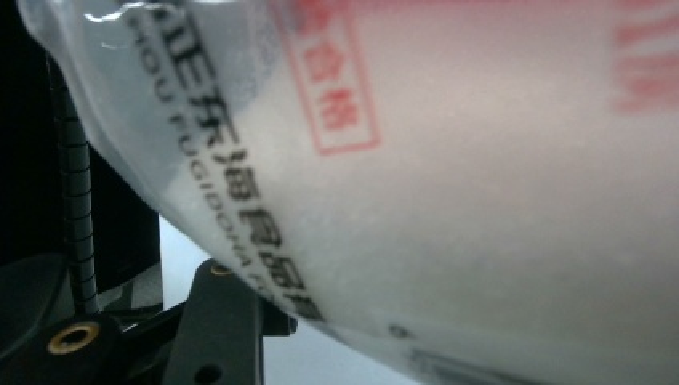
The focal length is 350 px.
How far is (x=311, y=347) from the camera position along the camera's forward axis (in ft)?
0.63

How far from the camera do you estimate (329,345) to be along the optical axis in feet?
0.62

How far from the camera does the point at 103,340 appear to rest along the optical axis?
6.4cm

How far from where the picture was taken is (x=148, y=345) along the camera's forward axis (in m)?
0.07

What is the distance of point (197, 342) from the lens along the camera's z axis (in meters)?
0.06

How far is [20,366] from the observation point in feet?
0.19

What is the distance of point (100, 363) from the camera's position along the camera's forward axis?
6.0cm
